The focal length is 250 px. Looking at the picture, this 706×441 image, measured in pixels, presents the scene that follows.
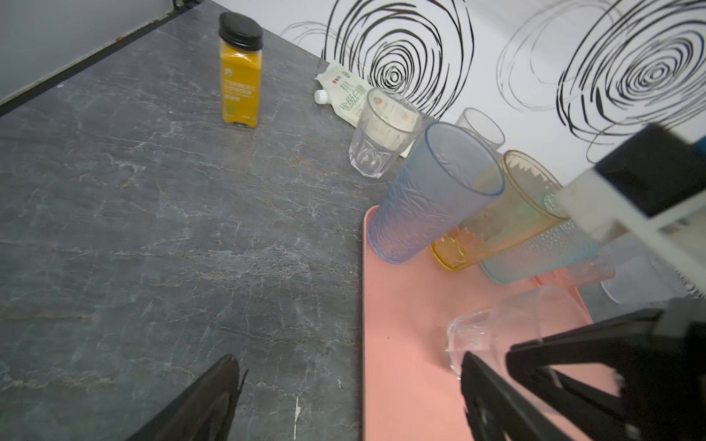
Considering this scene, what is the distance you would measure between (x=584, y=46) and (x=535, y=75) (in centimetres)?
7.9

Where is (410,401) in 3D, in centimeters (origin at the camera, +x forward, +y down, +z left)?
(23.1, 15.5, -5.6)

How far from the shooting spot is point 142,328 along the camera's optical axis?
18.8 cm

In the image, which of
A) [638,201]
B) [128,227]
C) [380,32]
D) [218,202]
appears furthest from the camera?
[380,32]

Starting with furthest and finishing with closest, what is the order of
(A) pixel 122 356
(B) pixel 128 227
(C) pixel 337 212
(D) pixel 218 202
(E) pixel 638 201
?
(C) pixel 337 212, (D) pixel 218 202, (B) pixel 128 227, (A) pixel 122 356, (E) pixel 638 201

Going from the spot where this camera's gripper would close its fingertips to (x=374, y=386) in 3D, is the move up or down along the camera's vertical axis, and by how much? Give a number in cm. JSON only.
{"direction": "down", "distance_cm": 8.8}

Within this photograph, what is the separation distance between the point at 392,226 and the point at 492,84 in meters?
0.486

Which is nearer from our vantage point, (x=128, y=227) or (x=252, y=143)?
(x=128, y=227)

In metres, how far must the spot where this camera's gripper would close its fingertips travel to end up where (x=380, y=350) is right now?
0.167

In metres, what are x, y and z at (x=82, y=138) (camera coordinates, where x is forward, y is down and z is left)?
(0.244, -0.079, 0.265)

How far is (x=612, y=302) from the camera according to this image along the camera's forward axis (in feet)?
1.488

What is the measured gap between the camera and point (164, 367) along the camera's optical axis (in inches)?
7.16

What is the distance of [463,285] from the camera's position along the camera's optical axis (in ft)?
1.086

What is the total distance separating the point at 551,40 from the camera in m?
0.476

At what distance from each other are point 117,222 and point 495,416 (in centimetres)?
29.3

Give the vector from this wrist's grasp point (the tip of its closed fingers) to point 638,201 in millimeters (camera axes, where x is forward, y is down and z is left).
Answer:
(14, -60, -126)

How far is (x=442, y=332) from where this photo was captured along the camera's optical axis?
0.282 m

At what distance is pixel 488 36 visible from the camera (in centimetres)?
48.5

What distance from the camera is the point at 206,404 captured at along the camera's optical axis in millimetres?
73

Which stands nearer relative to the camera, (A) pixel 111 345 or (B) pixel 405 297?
(A) pixel 111 345

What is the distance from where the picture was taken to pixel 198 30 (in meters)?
0.401

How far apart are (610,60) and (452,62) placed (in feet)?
0.967

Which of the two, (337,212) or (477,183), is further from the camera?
(337,212)

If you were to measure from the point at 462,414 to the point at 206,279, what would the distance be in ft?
0.895

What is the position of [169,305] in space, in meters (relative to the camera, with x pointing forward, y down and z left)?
(0.202, 0.062, 0.148)

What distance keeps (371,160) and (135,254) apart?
0.280 m

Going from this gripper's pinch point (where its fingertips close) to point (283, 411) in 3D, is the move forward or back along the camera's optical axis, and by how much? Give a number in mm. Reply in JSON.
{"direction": "forward", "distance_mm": 101}
